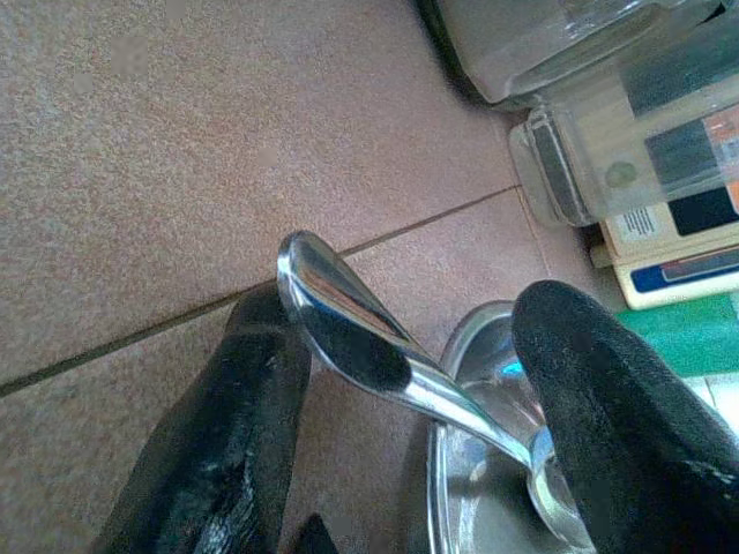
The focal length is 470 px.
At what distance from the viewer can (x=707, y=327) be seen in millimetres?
320

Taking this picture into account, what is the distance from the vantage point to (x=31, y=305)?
7.3 centimetres

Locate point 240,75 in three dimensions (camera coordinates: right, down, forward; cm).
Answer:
(-3.5, -5.3, 12.1)

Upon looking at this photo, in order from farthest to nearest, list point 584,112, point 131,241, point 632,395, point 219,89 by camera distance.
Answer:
point 584,112, point 219,89, point 131,241, point 632,395

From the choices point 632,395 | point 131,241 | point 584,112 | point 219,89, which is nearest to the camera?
point 632,395

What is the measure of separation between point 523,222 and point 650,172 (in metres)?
0.080

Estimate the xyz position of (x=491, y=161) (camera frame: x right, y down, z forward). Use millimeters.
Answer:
(65, -64, 254)

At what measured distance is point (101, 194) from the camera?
86mm

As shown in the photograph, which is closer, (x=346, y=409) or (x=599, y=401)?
(x=599, y=401)

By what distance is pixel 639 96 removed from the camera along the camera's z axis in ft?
0.816

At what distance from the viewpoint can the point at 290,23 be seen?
141mm

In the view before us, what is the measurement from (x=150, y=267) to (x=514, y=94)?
0.209m

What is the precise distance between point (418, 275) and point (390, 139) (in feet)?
0.172

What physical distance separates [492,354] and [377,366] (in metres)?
0.086

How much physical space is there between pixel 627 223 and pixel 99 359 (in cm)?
34.6

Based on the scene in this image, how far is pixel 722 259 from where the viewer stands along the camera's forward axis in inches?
12.14

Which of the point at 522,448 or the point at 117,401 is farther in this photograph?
the point at 522,448

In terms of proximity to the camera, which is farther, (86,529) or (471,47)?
(471,47)

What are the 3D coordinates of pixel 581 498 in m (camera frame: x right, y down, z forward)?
(0.033, 0.035, 0.073)

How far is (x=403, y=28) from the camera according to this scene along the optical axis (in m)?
0.201

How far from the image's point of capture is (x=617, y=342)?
72mm

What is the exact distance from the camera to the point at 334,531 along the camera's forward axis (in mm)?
106

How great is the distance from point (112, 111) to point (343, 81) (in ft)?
0.277
